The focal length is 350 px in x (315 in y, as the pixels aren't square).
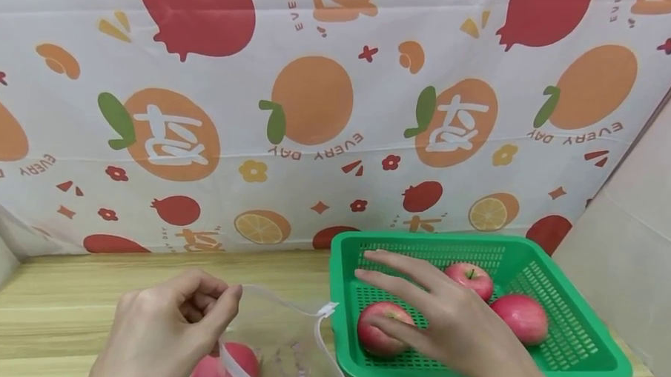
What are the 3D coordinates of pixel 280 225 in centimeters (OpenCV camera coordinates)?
(-9.8, 7.5, 61.4)

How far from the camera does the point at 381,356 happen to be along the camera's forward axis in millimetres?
484

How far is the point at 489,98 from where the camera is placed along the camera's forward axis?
534 mm

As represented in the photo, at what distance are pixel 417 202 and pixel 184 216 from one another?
40.5cm

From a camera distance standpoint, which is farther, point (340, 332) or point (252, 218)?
point (252, 218)

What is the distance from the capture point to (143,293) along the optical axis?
22.1 cm

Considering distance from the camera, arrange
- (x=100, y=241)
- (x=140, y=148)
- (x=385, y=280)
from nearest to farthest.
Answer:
(x=385, y=280) → (x=140, y=148) → (x=100, y=241)

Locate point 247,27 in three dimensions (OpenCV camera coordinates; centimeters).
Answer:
(-9.7, -19.5, 39.6)

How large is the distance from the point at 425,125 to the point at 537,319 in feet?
1.137

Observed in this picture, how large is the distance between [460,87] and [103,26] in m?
0.445

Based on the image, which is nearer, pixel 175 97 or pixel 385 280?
pixel 385 280

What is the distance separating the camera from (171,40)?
0.394 meters

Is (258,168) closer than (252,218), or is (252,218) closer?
(258,168)

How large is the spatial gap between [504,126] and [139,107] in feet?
1.744

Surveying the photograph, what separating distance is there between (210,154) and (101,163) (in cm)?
15.3

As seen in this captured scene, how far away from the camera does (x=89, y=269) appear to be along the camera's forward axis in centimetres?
59.9

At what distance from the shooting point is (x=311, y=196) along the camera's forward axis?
1.903 feet

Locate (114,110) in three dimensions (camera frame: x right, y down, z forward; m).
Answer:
(-0.276, -0.107, 0.434)

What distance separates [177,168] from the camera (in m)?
0.505

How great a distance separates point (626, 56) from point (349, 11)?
0.407 m

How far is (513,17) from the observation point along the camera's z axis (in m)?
0.461

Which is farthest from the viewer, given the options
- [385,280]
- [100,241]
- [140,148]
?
[100,241]

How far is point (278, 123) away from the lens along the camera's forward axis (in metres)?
0.478
